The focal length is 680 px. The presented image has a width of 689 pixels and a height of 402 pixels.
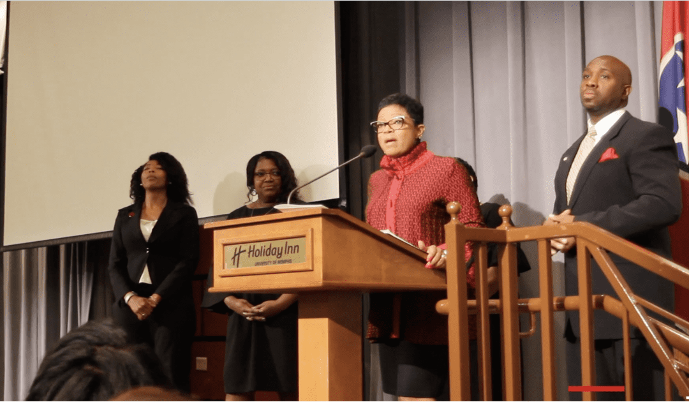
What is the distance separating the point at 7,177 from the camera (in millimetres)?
5168

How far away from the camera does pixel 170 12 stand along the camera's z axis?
4320mm

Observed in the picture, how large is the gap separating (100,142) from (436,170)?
9.95 ft

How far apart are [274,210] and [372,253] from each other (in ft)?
4.16

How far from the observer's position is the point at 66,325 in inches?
198

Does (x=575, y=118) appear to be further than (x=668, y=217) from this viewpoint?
Yes

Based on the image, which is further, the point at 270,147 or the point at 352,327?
the point at 270,147

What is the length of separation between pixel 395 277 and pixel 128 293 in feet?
6.53

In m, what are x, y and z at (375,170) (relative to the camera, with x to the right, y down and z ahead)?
(0.16, -0.16, 3.64)

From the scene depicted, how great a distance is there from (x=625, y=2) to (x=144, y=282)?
260 cm

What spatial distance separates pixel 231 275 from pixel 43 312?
3959 millimetres

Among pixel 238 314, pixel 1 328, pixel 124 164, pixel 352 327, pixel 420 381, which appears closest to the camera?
pixel 352 327

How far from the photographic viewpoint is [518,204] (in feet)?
10.4

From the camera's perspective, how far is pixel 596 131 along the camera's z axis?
88.0 inches

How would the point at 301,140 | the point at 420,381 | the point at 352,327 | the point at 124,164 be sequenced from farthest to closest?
the point at 124,164 > the point at 301,140 > the point at 420,381 > the point at 352,327

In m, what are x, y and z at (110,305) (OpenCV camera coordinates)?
(-1.63, 0.73, 4.76)

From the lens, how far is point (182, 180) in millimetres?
3686

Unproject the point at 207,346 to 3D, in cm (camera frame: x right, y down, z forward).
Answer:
(-85, 90, 422)

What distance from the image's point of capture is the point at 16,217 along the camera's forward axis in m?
5.05

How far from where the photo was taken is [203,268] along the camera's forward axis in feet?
14.3

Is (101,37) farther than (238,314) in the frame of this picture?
Yes

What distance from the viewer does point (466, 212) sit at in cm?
218

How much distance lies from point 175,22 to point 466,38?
191cm
